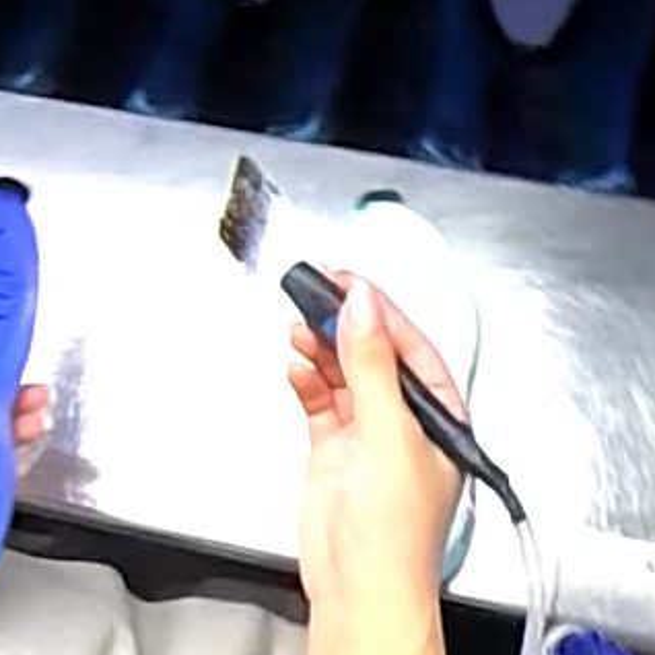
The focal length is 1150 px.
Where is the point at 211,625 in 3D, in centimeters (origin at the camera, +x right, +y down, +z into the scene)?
(-6.3, 16.1, 63.9)

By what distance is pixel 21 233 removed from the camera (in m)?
0.561

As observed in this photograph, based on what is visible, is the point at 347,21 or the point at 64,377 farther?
the point at 347,21

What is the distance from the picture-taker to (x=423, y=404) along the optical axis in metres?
0.428

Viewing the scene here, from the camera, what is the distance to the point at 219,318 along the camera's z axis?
2.124 feet

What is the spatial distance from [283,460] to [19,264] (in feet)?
0.569

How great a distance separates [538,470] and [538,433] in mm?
20

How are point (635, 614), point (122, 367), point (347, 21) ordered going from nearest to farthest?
point (635, 614)
point (122, 367)
point (347, 21)

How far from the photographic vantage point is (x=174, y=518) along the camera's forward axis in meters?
0.607

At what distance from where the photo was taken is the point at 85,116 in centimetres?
68.8

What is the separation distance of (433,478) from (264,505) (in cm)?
21.0

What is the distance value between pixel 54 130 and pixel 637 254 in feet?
1.158

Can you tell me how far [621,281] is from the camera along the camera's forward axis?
0.642 m

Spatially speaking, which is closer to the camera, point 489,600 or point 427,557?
point 427,557

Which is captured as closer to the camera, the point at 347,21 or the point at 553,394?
the point at 553,394

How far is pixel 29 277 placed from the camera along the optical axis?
1.853 feet

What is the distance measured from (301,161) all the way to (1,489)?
0.847ft

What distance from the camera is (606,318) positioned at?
0.634 m

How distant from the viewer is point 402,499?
1.355 ft

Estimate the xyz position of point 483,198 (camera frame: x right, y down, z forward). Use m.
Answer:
(0.090, -0.074, 0.658)

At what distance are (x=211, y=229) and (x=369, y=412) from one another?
273 mm

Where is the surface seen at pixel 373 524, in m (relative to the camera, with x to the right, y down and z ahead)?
(0.016, 0.069, 0.415)

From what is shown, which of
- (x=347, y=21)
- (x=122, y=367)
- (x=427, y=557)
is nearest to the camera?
(x=427, y=557)
